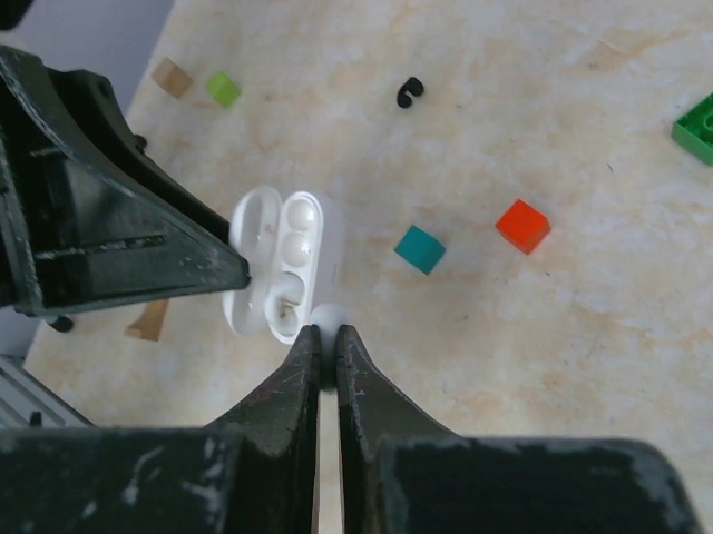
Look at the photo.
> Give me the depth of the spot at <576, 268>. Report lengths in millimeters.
~327 millimeters.
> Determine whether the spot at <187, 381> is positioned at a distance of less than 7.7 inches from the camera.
No.
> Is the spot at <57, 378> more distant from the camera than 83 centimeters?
No.
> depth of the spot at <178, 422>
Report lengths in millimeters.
~452 millimeters.
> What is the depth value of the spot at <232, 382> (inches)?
~17.1 inches.
